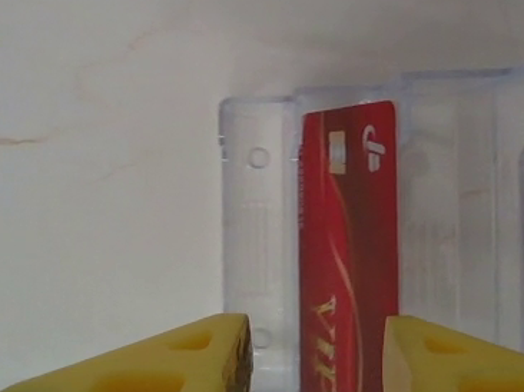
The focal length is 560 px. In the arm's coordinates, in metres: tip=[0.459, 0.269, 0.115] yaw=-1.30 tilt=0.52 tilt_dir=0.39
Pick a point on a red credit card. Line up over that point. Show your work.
Red credit card: at (348, 166)
Spot straight below the gripper: (329, 280)
Offset right in the image ≈ 0.005 m
Offset up in the image ≈ 0.029 m
Image right, in the arm's axes = (cos(yaw), sin(yaw)) = (cos(-1.30), sin(-1.30)) = (0.267, -0.964)
Image up, in the arm's axes = (-sin(yaw), cos(yaw)) = (0.964, 0.267)
Move = offset right × image right + offset up × image up = 0.005 × (0.267, -0.964) + 0.029 × (0.964, 0.267) = (0.029, 0.003) m
Target = tip + move = (0.459, 0.269) + (0.029, 0.003) = (0.488, 0.272) m
Distance to move = √(0.029² + 0.003²) = 0.029 m
Already lined up (within 0.02 m)? 0.029 ≥ 0.02, so no
